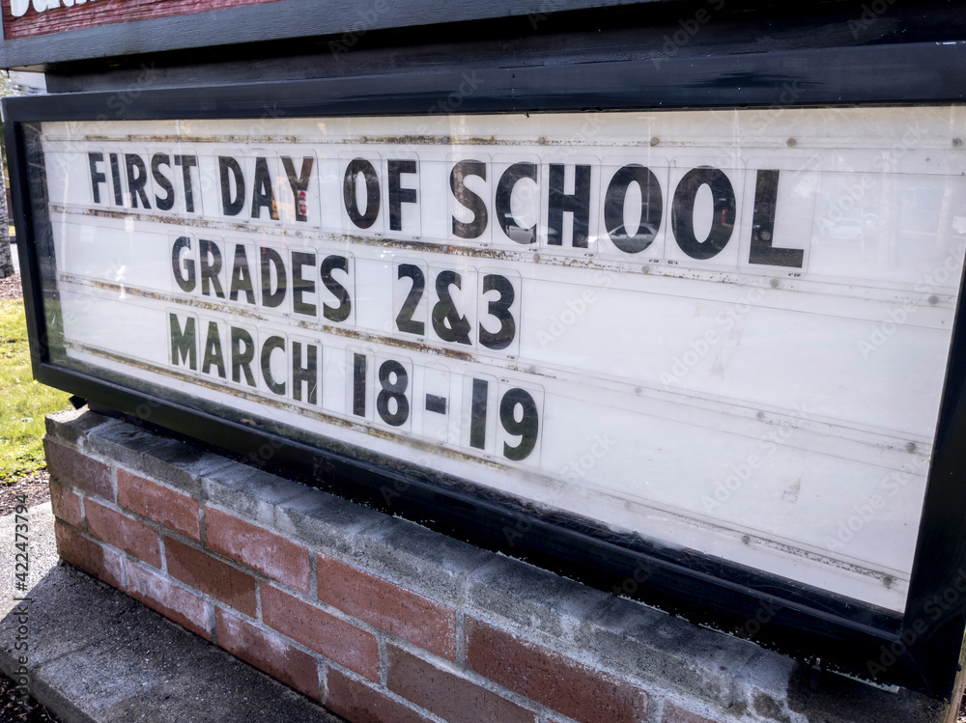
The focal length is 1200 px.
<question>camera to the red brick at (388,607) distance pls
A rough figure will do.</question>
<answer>1.7 m</answer>
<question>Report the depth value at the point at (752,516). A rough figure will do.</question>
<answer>1.4 m</answer>
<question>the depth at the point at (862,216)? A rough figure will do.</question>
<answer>1.3 m</answer>
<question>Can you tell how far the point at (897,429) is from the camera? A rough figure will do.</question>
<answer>1.3 m</answer>
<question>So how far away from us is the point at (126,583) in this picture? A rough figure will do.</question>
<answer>2.2 m</answer>
